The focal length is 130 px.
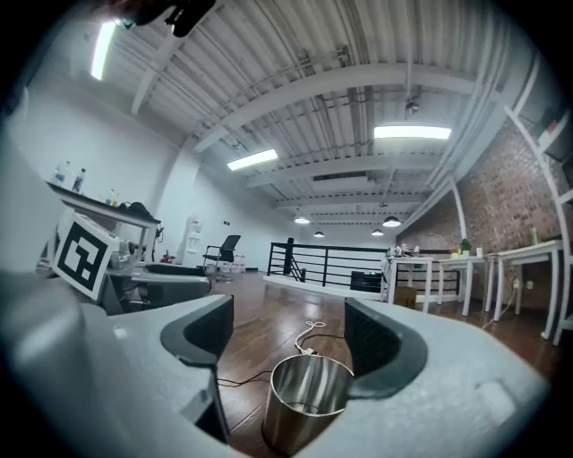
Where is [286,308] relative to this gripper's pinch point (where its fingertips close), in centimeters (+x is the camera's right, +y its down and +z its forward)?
(-3.8, 92.0, 139.8)

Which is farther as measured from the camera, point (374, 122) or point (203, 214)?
point (203, 214)

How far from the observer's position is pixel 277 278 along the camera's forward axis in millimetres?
3036

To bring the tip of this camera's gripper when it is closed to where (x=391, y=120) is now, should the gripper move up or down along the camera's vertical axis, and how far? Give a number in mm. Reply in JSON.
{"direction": "up", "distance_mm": 1878}

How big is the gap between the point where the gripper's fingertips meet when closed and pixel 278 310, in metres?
1.552

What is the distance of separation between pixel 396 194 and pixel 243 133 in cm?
459.5

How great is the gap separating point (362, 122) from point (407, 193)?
3.078 metres

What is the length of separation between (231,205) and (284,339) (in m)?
3.511

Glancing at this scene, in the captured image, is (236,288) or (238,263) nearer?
(236,288)

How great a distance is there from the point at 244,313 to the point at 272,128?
293.5 cm

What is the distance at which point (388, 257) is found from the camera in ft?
5.262

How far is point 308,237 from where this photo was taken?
6.675 metres

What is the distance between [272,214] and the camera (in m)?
5.201

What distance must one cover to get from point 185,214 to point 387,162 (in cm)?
430.8

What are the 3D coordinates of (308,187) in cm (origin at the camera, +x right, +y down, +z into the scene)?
(59.9, -132.3, 418.0)

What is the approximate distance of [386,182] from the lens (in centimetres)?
301.0

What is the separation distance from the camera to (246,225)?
160.81 inches

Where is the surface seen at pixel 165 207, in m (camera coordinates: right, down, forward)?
(-2.358, -0.409, 1.999)

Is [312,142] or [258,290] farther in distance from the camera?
[312,142]

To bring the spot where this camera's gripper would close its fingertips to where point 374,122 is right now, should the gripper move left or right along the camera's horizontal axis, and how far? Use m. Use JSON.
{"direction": "right", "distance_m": 1.463}

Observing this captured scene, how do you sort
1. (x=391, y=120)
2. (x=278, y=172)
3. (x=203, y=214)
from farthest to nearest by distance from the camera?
1. (x=278, y=172)
2. (x=203, y=214)
3. (x=391, y=120)

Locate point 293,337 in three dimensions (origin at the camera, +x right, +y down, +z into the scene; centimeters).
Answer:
(2.7, 83.8, 86.8)

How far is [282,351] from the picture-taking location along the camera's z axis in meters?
0.685

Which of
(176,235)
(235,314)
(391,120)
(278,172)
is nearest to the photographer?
(235,314)

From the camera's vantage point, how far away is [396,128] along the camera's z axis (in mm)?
1247

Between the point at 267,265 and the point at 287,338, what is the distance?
13.754 feet

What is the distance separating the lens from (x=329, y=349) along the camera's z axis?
28.66 inches
